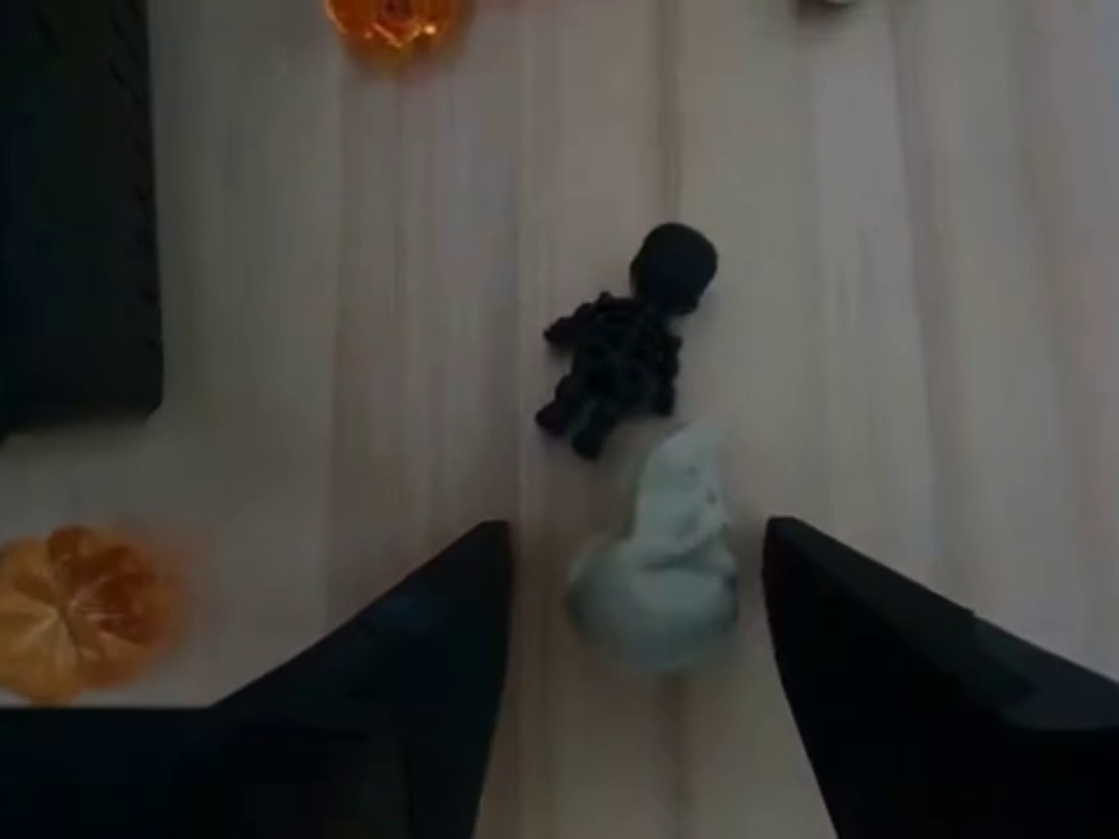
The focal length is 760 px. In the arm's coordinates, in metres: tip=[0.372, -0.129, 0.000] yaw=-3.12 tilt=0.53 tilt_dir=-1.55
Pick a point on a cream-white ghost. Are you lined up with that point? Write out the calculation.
Cream-white ghost: at (660, 572)
Where the gripper would land: (634, 553)
Offset right in the picture ~ 0.002 m
Offset up in the picture ~ -0.003 m
Picture right, in the arm's axes = (cos(yaw), sin(yaw)) = (cos(-3.12), sin(-3.12)) = (-1.000, -0.022)
Picture up, in the arm's axes = (-sin(yaw), cos(yaw)) = (0.022, -1.000)
Move = offset right * picture right + offset up * picture up = 0.002 * (-1.000, -0.022) + (-0.003) * (0.022, -1.000) = (-0.002, 0.003) m
New position = tip + move = (0.372, -0.129) + (-0.002, 0.003) = (0.370, -0.126) m
Length of the move = sqrt((-0.002)**2 + 0.003**2) = 0.004 m
Lined up (within 0.02 m)? 0.004 < 0.02, so yes
